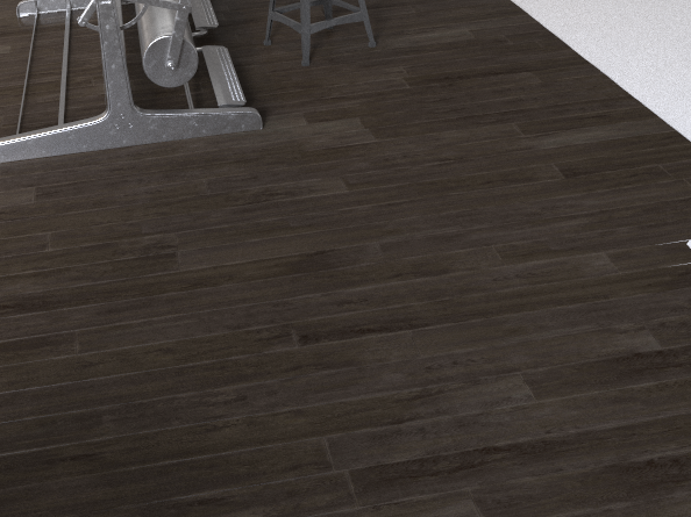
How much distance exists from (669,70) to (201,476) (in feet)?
8.72

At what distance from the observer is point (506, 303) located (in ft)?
8.81

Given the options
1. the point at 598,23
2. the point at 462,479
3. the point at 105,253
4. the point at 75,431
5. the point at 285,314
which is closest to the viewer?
the point at 462,479

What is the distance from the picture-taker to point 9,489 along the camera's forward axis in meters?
2.16

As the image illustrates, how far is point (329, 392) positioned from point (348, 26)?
2589 millimetres

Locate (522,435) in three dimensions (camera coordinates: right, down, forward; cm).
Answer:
(38, 37, 227)

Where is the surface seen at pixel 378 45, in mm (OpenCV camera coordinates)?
(143, -911, 4369)

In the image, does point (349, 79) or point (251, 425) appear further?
point (349, 79)

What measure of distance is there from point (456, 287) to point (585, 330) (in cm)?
36

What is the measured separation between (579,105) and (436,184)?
2.62ft

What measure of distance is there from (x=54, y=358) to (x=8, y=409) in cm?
20

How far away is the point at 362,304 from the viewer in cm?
270

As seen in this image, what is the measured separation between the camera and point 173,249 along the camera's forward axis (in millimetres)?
2978

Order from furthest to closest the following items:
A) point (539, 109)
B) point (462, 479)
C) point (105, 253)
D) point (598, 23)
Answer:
point (598, 23)
point (539, 109)
point (105, 253)
point (462, 479)

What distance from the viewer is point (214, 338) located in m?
2.59

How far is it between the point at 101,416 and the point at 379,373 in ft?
2.13

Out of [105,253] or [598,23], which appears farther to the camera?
[598,23]

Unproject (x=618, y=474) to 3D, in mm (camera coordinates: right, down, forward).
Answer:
(546, 431, 2159)

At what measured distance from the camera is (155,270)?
9.46 ft

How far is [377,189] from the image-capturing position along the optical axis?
3.25 metres

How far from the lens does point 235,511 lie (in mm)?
2097

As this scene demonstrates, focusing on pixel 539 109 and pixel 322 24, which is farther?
pixel 322 24

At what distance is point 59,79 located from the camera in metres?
4.19
